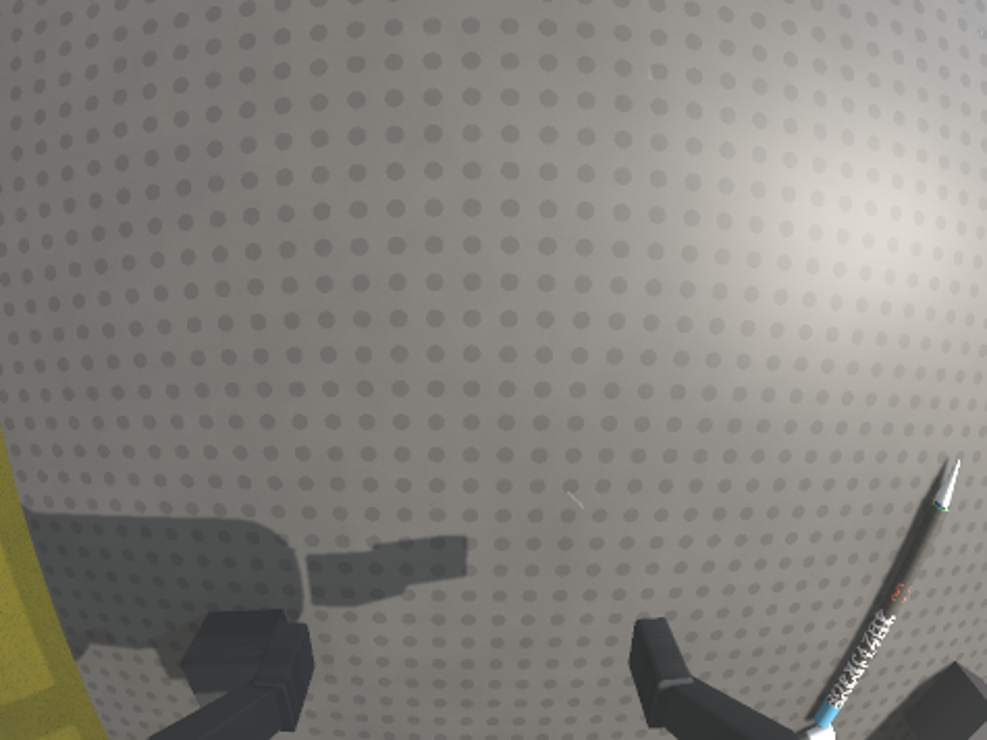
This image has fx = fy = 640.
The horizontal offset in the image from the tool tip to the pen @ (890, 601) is 0.181 metres right.
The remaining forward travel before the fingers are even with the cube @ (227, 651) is 0.038 metres.
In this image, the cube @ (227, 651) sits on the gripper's left.
